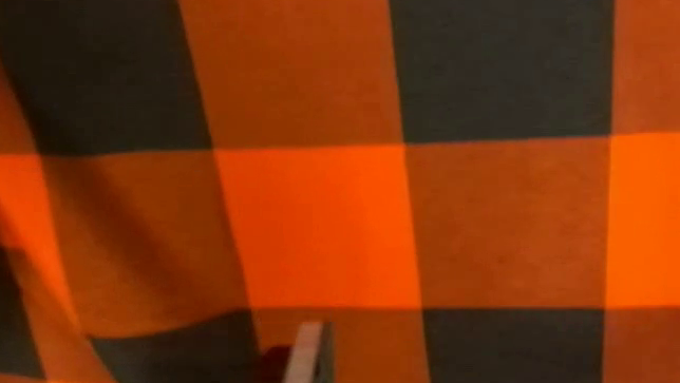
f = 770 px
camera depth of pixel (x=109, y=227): 171 mm.
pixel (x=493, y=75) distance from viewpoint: 144 mm.
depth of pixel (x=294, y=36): 149 mm.
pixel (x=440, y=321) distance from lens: 170 mm.
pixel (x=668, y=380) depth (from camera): 164 mm.
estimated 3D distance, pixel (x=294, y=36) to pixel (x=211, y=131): 27 mm.
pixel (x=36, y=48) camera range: 161 mm.
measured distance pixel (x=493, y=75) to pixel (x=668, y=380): 80 mm.
